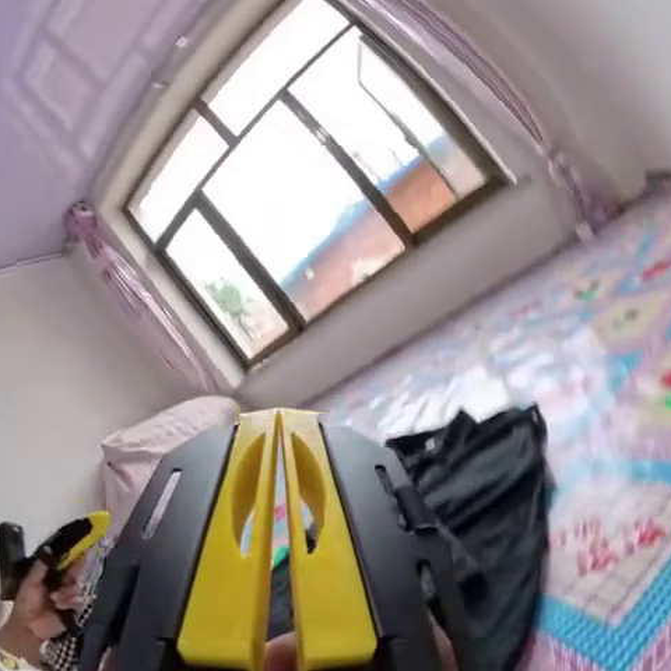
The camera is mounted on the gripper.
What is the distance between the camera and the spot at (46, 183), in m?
Somewhere near 2.437m.
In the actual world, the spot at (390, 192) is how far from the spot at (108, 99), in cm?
The distance is about 207.7cm.
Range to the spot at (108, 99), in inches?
Roughly 91.9in from the viewpoint.
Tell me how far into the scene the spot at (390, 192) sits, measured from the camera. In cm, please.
I'd say 250.5cm.
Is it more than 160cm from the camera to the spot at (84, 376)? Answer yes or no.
Yes
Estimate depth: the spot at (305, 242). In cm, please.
About 279.7cm.
